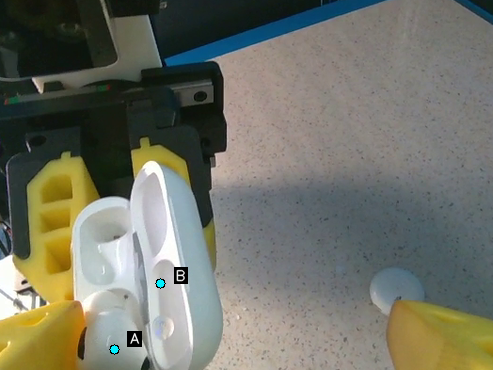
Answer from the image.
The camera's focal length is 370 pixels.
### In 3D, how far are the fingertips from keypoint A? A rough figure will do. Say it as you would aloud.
three centimetres

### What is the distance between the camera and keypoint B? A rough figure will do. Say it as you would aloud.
ten centimetres

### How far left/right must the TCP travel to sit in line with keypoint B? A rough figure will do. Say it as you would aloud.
two centimetres to the left

